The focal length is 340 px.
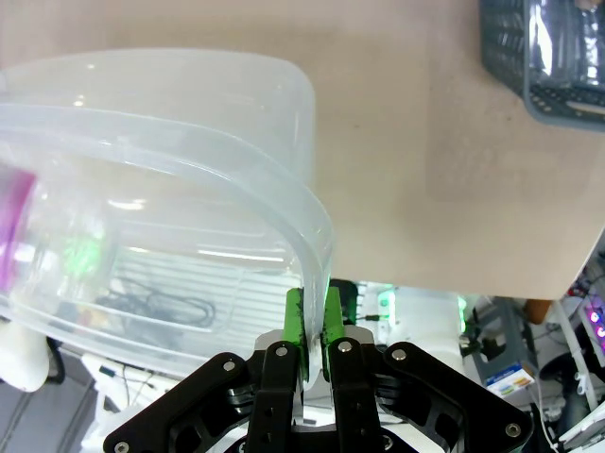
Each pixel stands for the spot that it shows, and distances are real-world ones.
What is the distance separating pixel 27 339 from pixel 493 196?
0.81 metres

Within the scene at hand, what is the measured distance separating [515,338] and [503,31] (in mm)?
1587

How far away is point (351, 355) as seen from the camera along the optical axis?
0.10m

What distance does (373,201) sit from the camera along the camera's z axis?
0.40 m

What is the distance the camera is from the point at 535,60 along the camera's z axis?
26.8 centimetres

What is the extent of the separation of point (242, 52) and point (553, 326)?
2.25 metres

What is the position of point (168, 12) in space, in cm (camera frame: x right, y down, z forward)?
(-14.3, -23.7, 29.5)

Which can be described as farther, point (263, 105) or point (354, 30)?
point (263, 105)

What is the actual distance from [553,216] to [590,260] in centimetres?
143.7

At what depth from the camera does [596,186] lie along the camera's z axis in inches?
13.07

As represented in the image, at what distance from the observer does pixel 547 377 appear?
1.98 meters

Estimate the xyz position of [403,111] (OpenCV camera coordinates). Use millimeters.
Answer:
(105, -127, 332)

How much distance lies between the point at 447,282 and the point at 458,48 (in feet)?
1.03

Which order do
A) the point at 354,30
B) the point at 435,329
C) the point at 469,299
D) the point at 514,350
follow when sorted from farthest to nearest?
the point at 514,350 > the point at 469,299 > the point at 435,329 > the point at 354,30

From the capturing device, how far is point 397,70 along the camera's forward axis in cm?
30.8

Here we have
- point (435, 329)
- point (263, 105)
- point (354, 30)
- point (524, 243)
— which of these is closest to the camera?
point (354, 30)

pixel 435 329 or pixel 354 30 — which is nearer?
pixel 354 30

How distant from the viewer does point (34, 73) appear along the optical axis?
0.33m

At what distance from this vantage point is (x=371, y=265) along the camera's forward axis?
0.46 metres

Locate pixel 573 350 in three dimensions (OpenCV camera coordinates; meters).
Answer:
(1.287, 0.553, 1.205)

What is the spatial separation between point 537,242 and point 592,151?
14.8 cm

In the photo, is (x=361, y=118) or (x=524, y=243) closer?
(x=361, y=118)

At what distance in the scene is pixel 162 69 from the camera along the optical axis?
31.6 cm
